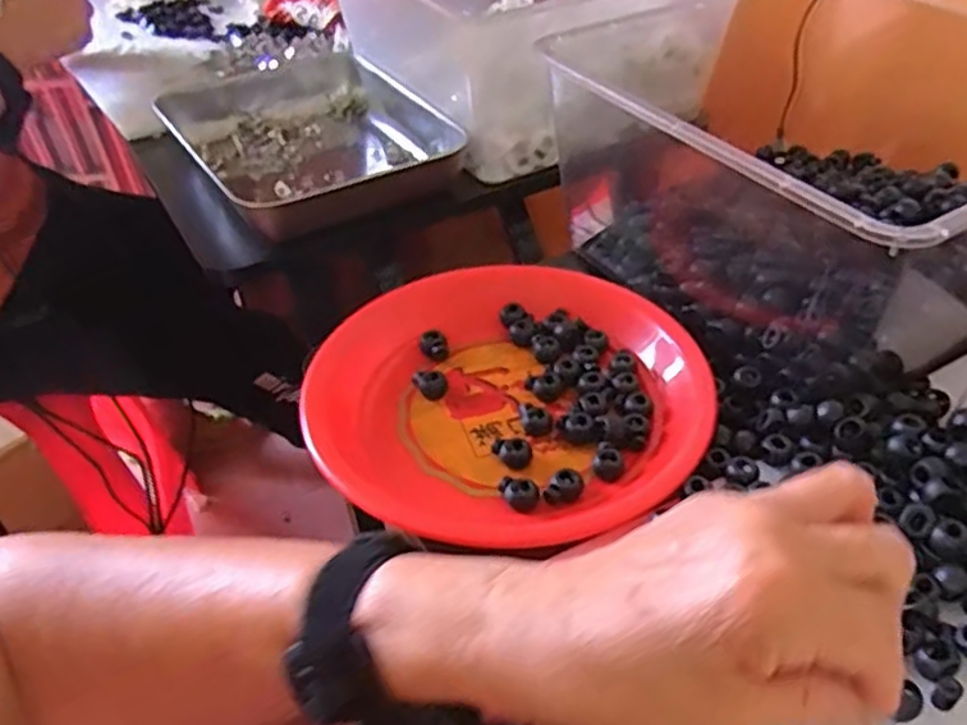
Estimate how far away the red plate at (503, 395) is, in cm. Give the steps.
Endpoints: (298, 408), (719, 408)
Real span ≈ 24.9 cm
Apparent span = 719 - 298 = 421 px
Focal length ≈ 790 px
Depth = focal length × real span / apparent span = 790 × 24.9 / 421 = 46.7 cm
